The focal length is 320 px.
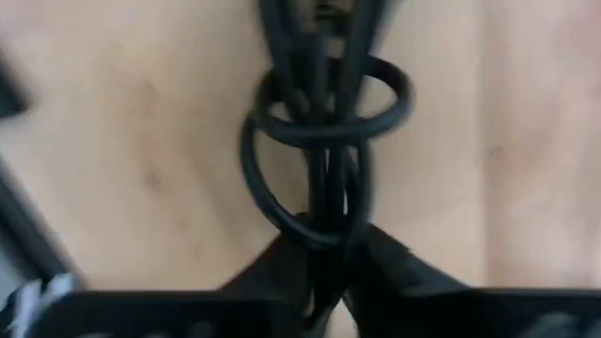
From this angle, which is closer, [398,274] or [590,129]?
[398,274]

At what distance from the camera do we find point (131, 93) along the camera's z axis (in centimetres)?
8.4

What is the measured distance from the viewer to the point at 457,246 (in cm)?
10.8

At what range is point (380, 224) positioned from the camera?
0.105 metres

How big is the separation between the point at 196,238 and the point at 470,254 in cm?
9.3

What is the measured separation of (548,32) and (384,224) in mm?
72

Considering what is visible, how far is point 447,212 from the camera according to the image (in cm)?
10.3

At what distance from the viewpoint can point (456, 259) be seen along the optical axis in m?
0.111

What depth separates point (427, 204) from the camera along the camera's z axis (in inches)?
4.04

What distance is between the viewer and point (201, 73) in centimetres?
8.2

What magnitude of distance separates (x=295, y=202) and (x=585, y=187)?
0.320ft

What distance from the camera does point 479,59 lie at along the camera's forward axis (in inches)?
3.42

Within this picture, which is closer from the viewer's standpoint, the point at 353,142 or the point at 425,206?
the point at 353,142

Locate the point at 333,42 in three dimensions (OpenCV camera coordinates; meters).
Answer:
(0.008, -0.030, 0.074)

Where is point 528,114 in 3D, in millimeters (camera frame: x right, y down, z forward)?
(69, -17, 95)

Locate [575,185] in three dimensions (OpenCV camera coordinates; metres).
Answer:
(0.092, 0.006, 0.105)

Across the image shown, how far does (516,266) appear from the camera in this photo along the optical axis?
0.374ft

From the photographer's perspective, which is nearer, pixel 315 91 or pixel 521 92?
pixel 315 91

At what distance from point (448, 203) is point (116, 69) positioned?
0.346 feet

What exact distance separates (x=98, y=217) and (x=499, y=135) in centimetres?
12.7

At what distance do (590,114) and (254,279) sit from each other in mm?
112
